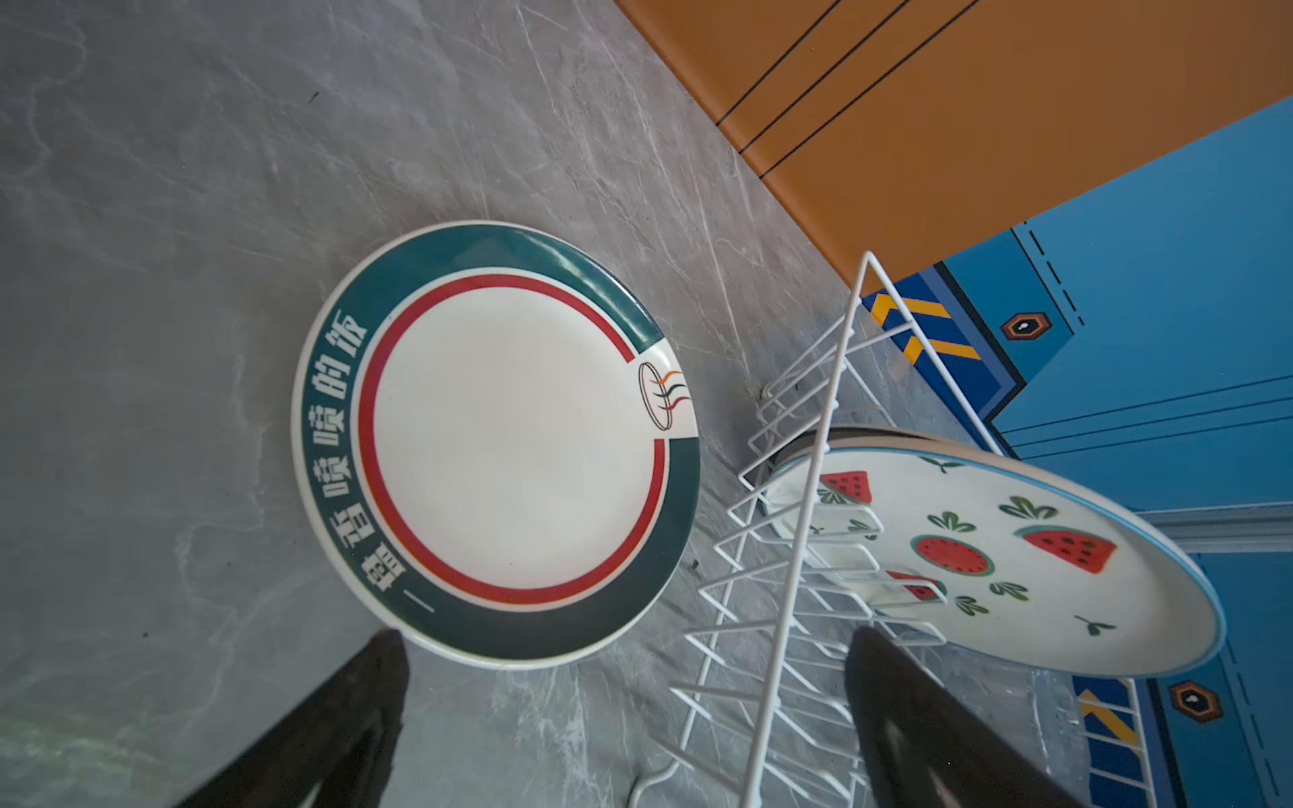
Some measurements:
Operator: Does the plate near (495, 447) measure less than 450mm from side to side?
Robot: Yep.
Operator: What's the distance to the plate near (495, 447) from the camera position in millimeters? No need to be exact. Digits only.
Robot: 224
